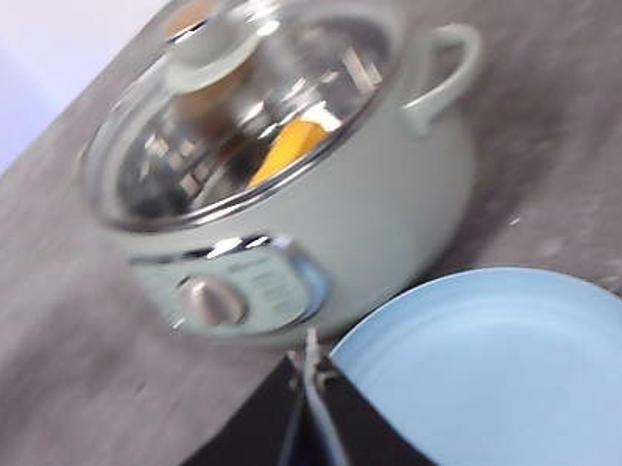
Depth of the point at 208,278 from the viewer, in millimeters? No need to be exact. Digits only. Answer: 391
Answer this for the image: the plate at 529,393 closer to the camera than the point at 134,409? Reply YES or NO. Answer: YES
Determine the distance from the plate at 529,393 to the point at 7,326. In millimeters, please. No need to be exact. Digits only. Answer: 488
